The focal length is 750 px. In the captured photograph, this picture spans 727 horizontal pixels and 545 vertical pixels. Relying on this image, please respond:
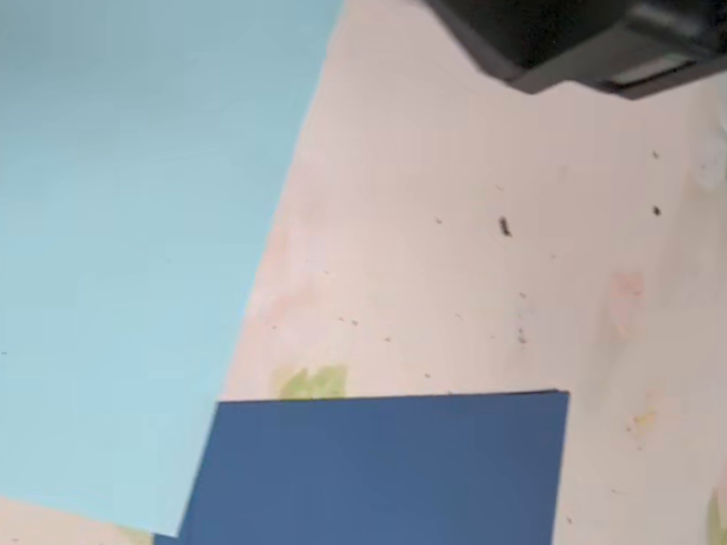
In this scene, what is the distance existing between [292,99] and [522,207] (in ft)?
0.43

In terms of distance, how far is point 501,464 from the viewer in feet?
1.08

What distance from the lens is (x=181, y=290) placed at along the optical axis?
194 millimetres

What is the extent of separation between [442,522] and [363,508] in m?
0.05

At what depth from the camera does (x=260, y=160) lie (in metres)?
0.21

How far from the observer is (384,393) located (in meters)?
0.27

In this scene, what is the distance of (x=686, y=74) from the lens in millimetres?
213

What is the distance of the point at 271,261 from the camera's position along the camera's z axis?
219 mm

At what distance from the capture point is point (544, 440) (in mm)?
356

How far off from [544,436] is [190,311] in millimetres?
204

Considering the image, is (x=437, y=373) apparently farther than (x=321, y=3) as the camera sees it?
Yes

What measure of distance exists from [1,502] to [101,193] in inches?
2.83

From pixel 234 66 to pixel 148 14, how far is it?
3.1 cm

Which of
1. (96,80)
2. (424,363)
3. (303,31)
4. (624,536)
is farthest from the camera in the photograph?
(624,536)

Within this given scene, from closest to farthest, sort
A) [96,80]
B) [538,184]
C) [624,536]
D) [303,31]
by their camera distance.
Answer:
[96,80]
[303,31]
[538,184]
[624,536]

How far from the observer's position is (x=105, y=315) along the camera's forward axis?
175 millimetres

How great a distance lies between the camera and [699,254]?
1.543ft

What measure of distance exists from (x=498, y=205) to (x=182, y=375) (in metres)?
0.16

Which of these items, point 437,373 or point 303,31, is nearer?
point 303,31

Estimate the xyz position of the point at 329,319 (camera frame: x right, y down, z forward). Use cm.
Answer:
(-1.3, 1.3, 24.1)

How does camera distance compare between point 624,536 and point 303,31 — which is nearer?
point 303,31

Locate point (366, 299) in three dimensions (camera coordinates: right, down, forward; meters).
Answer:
(-0.002, 0.008, 0.255)

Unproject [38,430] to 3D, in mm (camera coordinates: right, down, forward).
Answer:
(-76, 35, 164)
